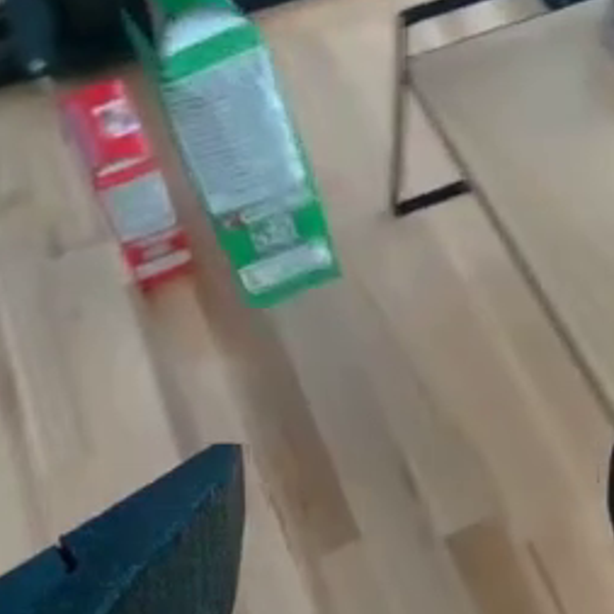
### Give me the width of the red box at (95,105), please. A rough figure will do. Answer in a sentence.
In reality, the red box at (95,105) is 39 millimetres wide.

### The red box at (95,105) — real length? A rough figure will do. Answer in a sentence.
Based on the photo, the length of the red box at (95,105) is estimated at 137 millimetres.

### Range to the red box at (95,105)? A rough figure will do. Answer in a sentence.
From where the picture was taken, the red box at (95,105) is about 468 millimetres away.

